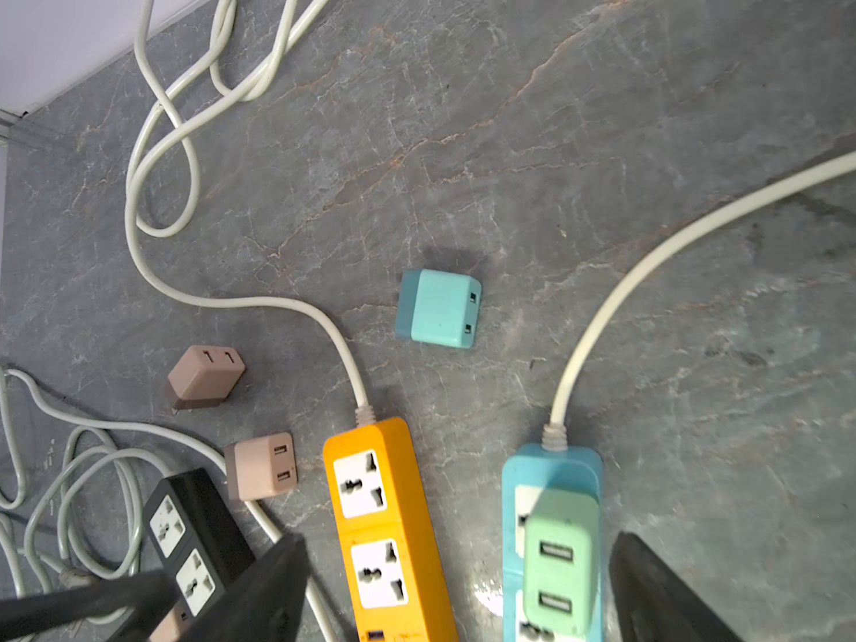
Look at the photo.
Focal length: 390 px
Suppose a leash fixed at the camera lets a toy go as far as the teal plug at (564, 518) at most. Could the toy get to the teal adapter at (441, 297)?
no
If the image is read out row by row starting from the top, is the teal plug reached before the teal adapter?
no
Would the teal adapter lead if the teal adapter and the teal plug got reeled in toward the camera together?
no
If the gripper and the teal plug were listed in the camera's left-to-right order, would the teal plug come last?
yes
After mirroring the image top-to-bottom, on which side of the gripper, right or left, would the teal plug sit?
right
